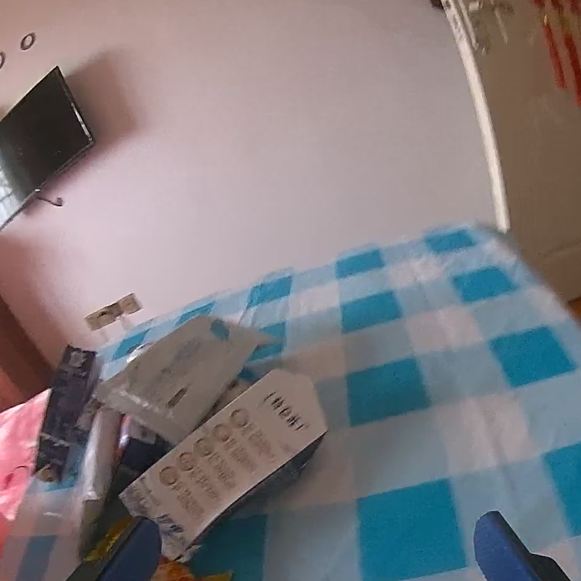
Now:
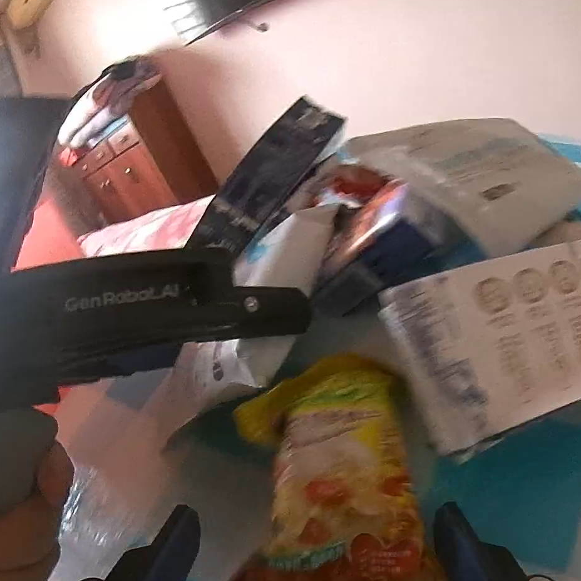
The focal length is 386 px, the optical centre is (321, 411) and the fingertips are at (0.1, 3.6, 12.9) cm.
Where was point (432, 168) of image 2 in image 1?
[140, 397]
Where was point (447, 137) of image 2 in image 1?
[150, 362]
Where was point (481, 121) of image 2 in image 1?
[177, 332]
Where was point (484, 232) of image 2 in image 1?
[169, 431]
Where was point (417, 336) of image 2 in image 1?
[141, 510]
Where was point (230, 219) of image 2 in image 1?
[53, 443]
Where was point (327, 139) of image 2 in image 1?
[89, 371]
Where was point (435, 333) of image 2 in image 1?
[147, 507]
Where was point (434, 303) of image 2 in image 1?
[142, 492]
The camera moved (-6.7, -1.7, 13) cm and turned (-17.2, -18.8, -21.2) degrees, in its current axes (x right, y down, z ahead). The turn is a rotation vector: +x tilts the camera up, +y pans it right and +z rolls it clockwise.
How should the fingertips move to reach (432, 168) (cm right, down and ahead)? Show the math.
In image 1: (140, 397)
Lens distortion: too large to triangulate
Depth by eye ≈ 14.0 cm
Right of the camera ≈ 4.9 cm
Down from the camera ≈ -10.6 cm
From the fingertips = (right, down, depth) - fingertips = (4.9, -10.6, 14.0) - (0.1, 3.6, 12.9) = (4.8, -14.2, 1.1) cm
If I closed now, would that point be between the fingertips? no
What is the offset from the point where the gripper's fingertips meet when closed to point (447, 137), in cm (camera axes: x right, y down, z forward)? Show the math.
In image 1: (150, 362)
Lens distortion: too large to triangulate
Depth by eye ≈ 14.8 cm
Right of the camera ≈ 6.3 cm
Down from the camera ≈ -13.5 cm
From the fingertips = (right, down, depth) - fingertips = (6.3, -13.5, 14.8) - (0.1, 3.6, 12.9) = (6.2, -17.1, 1.9) cm
If I closed now, would that point be between the fingertips? no
